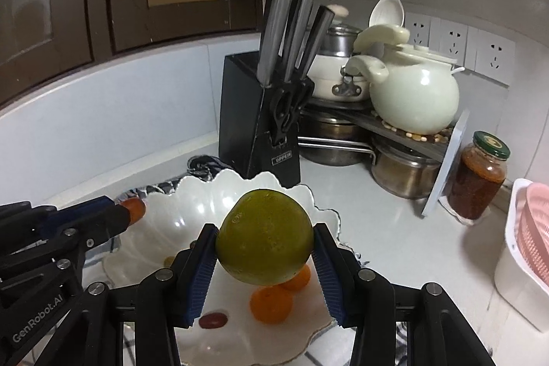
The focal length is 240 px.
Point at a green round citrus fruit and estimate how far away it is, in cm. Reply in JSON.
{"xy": [265, 242], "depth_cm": 9.6}
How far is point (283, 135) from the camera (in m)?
0.373
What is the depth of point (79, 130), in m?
0.324
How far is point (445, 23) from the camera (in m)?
0.310
